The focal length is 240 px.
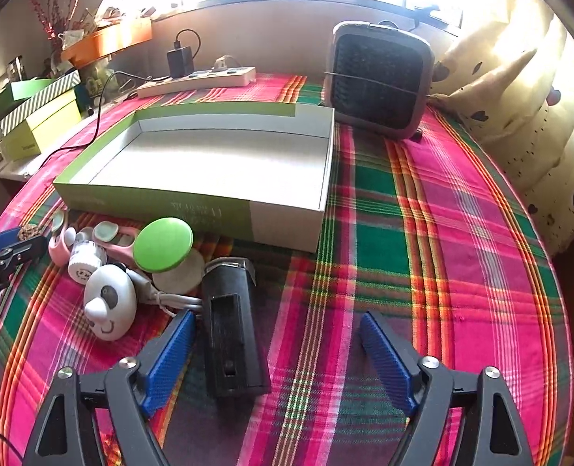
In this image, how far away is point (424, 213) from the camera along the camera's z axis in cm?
17.2

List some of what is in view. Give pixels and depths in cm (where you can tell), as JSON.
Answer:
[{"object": "black case", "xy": [233, 331], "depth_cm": 9.2}, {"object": "cable", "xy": [172, 300]}]

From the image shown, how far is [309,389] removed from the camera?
0.094 m

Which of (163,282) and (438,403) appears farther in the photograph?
(163,282)

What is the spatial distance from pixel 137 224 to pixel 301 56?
52.4 cm

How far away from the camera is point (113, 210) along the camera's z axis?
6.03 inches

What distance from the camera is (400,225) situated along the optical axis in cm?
16.2

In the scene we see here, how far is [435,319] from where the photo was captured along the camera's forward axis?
11.6 centimetres

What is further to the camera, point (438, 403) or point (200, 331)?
point (200, 331)

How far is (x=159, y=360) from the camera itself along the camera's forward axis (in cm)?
6.9

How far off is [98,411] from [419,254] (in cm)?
21.8

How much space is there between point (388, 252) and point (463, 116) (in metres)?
0.459

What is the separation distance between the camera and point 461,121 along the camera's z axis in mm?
368

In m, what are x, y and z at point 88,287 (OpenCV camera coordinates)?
(-0.109, 0.028, 0.098)

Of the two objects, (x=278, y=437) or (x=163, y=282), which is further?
(x=163, y=282)

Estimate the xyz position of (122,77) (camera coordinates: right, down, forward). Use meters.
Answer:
(-0.427, -0.427, 0.436)

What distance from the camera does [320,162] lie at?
0.203m

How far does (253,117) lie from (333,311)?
0.199 metres
